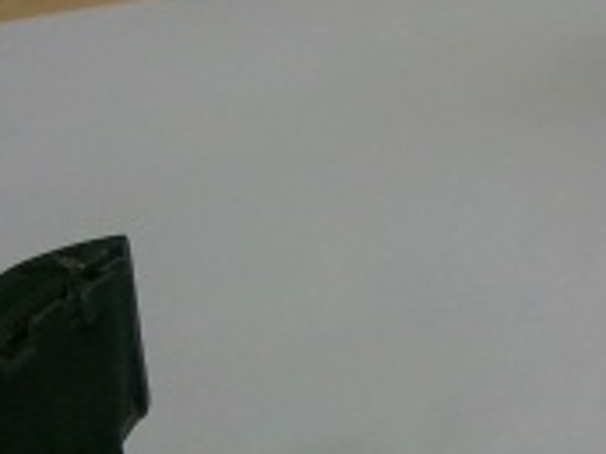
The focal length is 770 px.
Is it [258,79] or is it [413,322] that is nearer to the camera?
[413,322]

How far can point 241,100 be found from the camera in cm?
32.3

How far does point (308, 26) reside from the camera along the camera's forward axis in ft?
1.203

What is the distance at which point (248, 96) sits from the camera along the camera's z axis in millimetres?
326

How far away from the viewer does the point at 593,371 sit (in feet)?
0.653

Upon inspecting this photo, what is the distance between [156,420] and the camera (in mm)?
211

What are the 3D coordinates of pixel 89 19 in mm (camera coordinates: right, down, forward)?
(-100, -100, 395)

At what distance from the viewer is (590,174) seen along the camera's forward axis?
0.261 m

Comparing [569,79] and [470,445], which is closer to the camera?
[470,445]

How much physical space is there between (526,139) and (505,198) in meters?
0.037

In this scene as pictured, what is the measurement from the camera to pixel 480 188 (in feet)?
0.861

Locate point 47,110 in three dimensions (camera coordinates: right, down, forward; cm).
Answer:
(-10.1, -4.7, 33.5)

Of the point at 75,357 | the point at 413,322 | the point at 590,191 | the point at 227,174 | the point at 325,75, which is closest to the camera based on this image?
the point at 75,357

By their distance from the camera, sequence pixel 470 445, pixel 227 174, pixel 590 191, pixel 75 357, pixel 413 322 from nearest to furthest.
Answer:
pixel 75 357 → pixel 470 445 → pixel 413 322 → pixel 590 191 → pixel 227 174

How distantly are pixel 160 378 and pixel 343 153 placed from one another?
11.2 cm

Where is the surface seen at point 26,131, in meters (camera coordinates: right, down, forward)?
(-0.106, -0.037, 0.325)

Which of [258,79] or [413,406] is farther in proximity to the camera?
[258,79]

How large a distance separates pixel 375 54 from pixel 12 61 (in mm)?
161

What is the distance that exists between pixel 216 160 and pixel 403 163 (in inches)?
2.73

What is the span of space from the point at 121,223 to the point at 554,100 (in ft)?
0.558

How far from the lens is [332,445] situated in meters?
0.196

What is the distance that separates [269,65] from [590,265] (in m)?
0.174

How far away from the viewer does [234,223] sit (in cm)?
26.6
